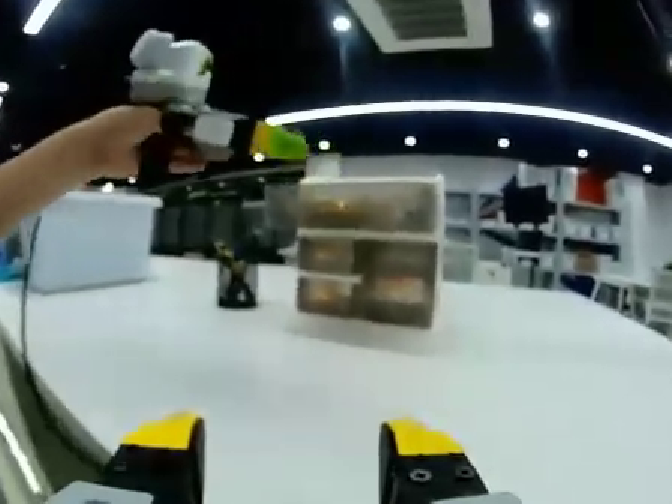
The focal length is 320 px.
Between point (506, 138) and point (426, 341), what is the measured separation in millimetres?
5307

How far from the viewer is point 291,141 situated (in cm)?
24.9

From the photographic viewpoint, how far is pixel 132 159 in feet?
0.813

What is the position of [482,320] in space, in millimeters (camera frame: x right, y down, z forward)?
(278, 122, 546)

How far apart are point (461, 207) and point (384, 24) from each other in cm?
365.0

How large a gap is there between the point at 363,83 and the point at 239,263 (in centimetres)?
364.4

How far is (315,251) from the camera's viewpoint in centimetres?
51.5

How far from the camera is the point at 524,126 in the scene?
13.353 ft

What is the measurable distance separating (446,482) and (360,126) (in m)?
5.482

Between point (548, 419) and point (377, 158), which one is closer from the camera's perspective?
point (548, 419)

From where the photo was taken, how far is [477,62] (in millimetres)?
2678

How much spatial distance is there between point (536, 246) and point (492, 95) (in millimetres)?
1944

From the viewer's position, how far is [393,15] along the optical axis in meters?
1.764

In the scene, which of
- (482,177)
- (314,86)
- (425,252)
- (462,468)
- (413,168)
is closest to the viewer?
(462,468)

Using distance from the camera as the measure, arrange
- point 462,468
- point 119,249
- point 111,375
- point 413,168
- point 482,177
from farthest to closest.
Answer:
1. point 413,168
2. point 482,177
3. point 119,249
4. point 111,375
5. point 462,468

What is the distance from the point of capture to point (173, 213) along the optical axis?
18.458 ft

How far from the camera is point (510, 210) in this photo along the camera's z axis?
290.4 cm

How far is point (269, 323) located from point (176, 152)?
295mm

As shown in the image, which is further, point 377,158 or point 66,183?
point 377,158

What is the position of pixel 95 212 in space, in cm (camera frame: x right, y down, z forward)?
(-58.2, -11.0, 61.2)

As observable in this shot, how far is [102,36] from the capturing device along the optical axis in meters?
1.954

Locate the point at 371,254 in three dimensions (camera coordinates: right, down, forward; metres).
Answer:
(0.054, 0.003, 0.483)
